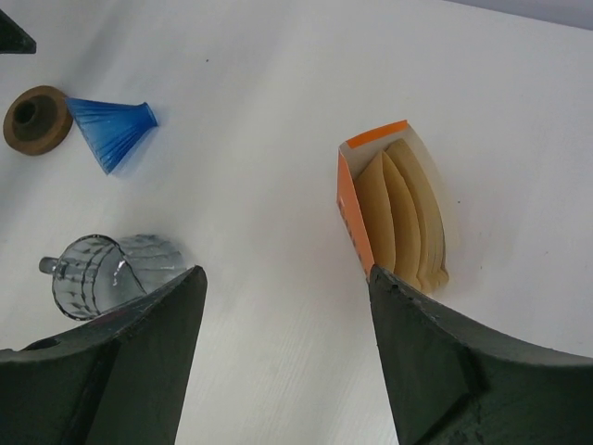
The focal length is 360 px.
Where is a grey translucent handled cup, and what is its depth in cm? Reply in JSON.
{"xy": [102, 273], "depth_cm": 35.4}
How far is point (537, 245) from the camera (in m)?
0.339
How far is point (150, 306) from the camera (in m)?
0.098
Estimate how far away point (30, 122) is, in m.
0.480
